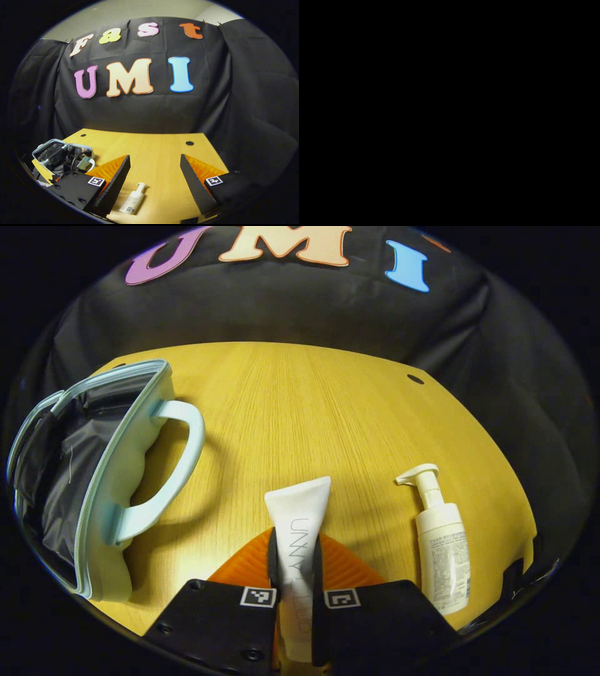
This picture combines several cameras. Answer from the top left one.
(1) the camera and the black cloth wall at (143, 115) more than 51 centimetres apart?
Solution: Yes.
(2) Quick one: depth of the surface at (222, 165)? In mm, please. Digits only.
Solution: 330
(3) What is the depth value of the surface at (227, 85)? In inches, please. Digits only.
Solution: 23.5
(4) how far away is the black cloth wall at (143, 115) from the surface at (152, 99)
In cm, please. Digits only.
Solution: 15.2
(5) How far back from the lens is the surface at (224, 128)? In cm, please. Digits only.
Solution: 69.8
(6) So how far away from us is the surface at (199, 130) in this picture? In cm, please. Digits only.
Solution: 75.3
